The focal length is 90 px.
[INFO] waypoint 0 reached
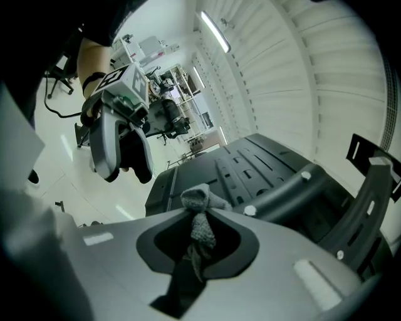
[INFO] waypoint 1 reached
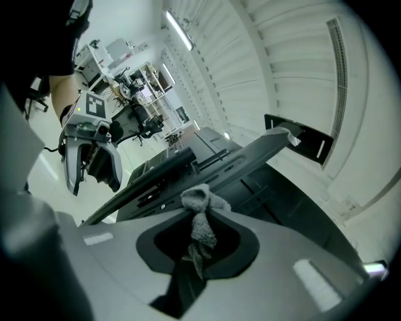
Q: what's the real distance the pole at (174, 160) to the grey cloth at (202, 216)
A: approx. 20.3 centimetres
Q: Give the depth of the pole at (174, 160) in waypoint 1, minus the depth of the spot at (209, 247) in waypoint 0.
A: 20.1 centimetres
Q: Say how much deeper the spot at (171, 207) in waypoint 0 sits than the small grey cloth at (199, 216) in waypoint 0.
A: approx. 24.6 centimetres
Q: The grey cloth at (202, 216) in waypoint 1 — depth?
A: approx. 9.1 centimetres
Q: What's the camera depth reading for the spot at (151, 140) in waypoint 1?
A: approx. 438.0 centimetres
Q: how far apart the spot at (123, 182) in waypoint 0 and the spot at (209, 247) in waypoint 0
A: approx. 173.8 centimetres
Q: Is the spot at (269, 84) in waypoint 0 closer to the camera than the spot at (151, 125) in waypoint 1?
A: yes
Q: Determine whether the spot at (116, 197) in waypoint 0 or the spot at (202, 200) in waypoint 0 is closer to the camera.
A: the spot at (202, 200) in waypoint 0
